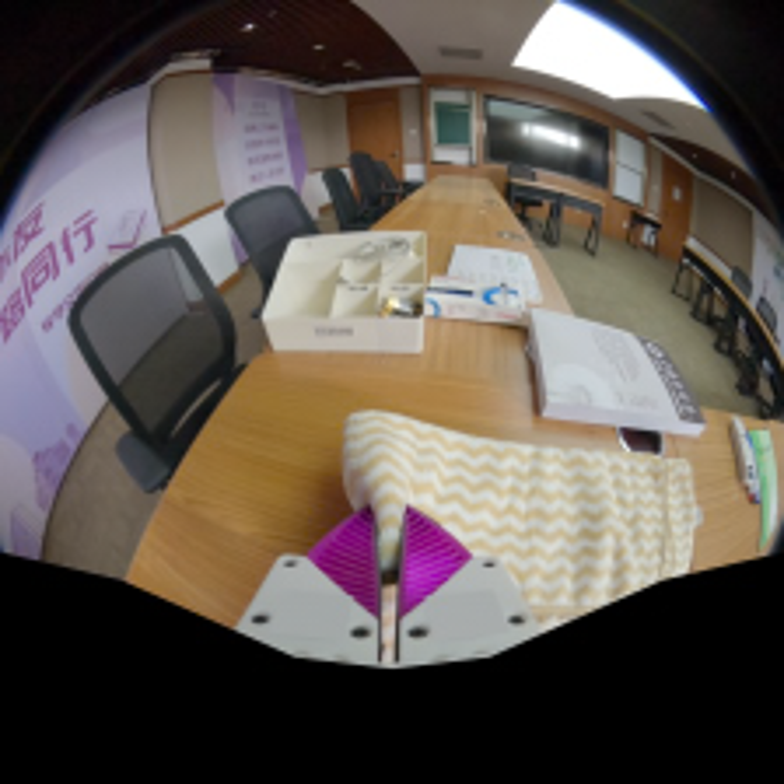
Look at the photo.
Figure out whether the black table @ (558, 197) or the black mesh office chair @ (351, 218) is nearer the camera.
black mesh office chair
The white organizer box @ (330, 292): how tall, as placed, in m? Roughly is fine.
0.11
